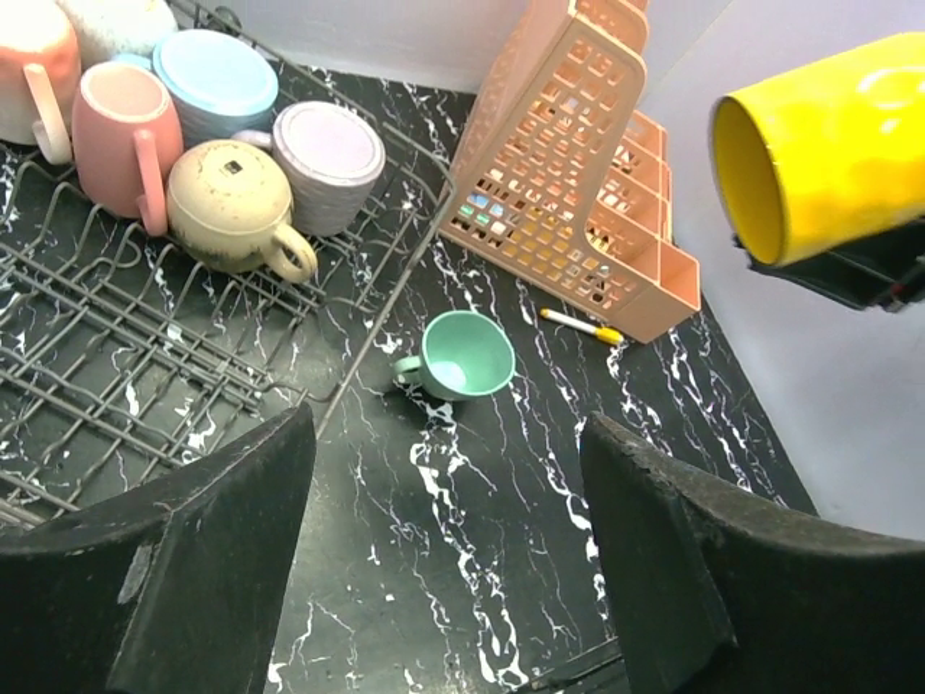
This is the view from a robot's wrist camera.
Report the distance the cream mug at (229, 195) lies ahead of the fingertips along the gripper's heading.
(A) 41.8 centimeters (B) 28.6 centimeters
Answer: B
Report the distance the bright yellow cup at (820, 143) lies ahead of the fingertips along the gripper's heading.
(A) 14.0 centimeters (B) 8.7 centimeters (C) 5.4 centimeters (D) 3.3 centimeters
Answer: A
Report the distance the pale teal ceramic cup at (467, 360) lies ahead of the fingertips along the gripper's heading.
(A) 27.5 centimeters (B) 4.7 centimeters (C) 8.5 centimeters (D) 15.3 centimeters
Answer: A
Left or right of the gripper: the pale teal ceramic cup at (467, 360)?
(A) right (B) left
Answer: A
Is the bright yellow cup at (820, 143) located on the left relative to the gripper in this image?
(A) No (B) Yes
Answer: A
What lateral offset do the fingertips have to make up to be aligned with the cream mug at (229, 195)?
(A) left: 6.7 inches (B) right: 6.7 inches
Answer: A
